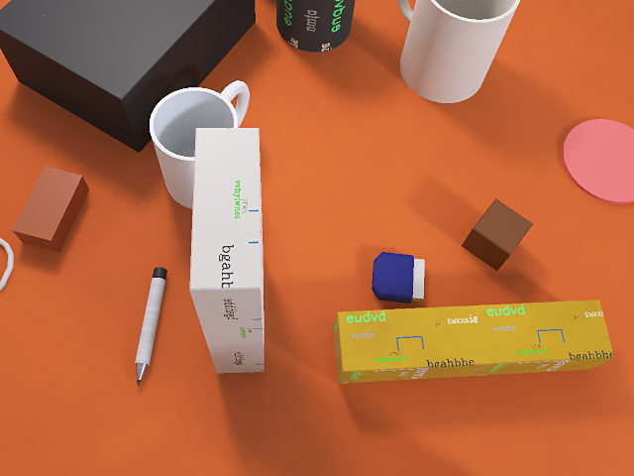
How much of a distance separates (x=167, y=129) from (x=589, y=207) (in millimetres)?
373

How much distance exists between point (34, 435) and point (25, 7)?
0.342 m

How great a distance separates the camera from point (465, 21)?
0.525m

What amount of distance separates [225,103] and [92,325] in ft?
0.661

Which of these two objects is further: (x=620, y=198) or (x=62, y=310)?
(x=620, y=198)

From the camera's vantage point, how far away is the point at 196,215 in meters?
0.352

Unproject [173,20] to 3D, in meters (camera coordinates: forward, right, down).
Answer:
(0.544, -0.119, -0.181)

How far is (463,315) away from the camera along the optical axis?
49.2cm

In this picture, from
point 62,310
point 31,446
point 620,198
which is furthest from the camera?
point 620,198

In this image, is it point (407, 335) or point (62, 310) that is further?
point (62, 310)

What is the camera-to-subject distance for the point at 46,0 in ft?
1.786

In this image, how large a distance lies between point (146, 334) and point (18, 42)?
0.258 m

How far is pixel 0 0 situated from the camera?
640 millimetres

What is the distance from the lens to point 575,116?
624mm

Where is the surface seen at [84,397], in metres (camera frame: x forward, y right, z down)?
(0.487, -0.173, 0.118)

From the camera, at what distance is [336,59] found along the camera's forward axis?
0.635m

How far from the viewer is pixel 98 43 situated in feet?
1.736
